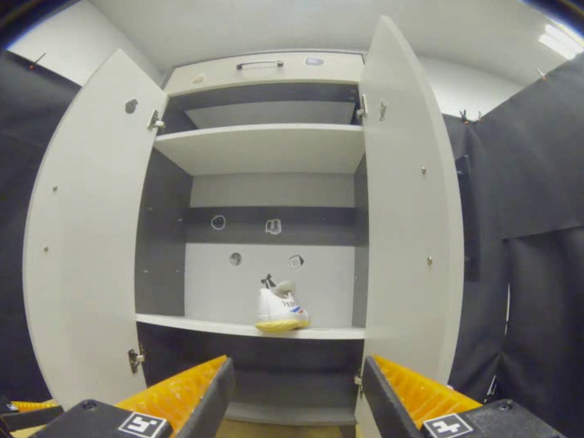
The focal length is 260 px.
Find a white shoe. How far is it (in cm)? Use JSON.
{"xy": [281, 313], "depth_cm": 42.0}
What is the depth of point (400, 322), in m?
0.276
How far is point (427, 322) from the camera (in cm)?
21.0
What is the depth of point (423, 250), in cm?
23.2
